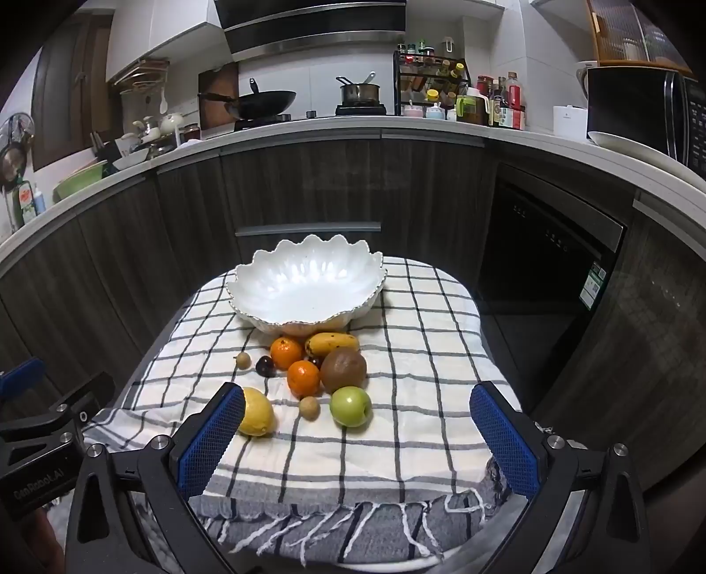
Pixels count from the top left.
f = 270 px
Figure out whether the spot at (252, 313) or the spot at (404, 280) is nearer the camera.

The spot at (252, 313).

How far apart are the spot at (180, 438) and the spot at (357, 165) in real space, point to point?

Approx. 93.7 centimeters.

Report the point-to-point distance between the spot at (252, 313) and the spot at (167, 146).

Approx. 141.0 centimeters.

How far away from the viewer does the spot at (357, 165) sit?

Approx. 84.8 centimeters.

Please report the distance between the lens and the spot at (583, 279).

Approx. 39.9 centimeters.

